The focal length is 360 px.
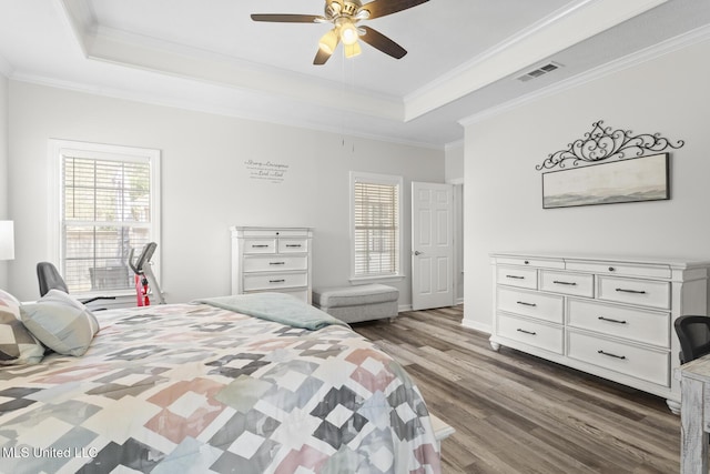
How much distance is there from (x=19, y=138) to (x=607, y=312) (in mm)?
5415

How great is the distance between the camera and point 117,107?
3.81m

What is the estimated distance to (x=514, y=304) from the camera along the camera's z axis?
359 centimetres

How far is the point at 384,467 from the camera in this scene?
1.30 metres

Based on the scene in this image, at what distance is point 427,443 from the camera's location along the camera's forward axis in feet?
4.71

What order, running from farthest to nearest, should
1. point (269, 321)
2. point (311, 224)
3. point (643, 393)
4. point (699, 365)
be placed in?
point (311, 224) → point (643, 393) → point (269, 321) → point (699, 365)

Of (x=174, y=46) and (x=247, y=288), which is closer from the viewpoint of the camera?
(x=174, y=46)

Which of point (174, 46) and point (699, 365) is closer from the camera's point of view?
point (699, 365)

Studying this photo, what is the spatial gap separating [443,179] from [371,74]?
8.71 feet

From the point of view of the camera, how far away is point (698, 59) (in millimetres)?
2768

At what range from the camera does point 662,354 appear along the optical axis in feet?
8.36

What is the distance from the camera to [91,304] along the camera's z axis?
3.74 meters

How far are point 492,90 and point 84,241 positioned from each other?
14.8 ft

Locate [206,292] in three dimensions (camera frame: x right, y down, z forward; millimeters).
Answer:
(-1750, 655, 4273)

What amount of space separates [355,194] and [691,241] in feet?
12.2

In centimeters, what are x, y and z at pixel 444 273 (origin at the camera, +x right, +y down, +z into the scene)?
(146, 60, 593)

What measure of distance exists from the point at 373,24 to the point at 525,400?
3231 millimetres

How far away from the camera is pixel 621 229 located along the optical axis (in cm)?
322

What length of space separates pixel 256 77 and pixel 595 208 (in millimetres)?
3637

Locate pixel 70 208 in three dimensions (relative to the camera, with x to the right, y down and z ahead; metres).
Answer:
(-2.89, -0.29, 3.67)

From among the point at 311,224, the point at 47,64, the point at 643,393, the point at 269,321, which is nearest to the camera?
the point at 269,321

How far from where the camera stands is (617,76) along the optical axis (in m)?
3.24
